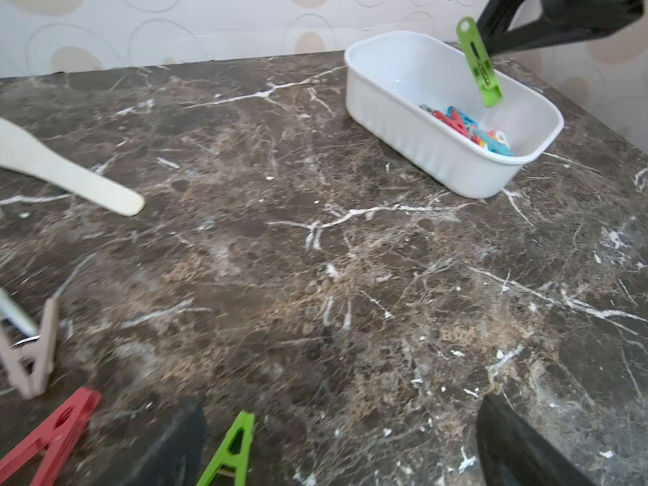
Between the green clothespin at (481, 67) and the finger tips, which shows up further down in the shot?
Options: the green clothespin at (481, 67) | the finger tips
the finger tips
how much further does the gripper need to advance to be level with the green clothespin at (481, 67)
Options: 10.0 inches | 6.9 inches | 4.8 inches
6.9 inches
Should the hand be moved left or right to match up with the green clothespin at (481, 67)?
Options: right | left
right
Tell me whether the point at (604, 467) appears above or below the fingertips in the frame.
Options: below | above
below
